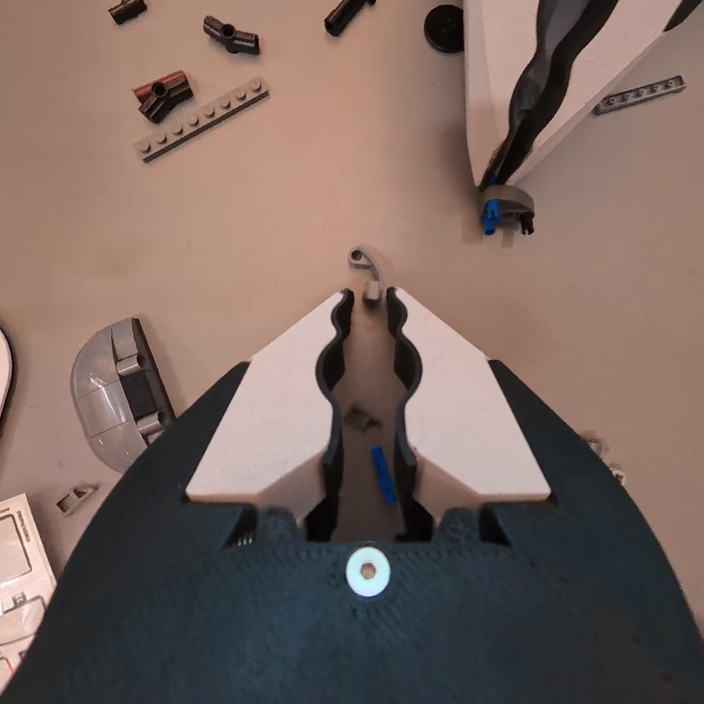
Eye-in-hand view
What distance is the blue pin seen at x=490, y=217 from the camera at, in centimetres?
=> 14.2 centimetres
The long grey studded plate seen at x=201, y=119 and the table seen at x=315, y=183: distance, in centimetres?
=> 5.7 centimetres
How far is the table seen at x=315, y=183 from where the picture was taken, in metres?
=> 0.158 metres
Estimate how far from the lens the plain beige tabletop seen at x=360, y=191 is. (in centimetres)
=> 15.8 centimetres
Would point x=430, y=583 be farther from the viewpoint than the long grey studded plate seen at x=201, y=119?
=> no
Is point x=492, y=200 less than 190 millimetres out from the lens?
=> yes
